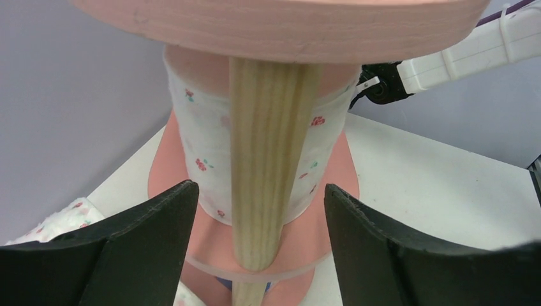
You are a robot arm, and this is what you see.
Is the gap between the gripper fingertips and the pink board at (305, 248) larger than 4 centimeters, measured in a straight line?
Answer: Yes
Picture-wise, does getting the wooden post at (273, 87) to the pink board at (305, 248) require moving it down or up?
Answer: Down
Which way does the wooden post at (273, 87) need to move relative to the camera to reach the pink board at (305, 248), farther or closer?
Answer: Farther
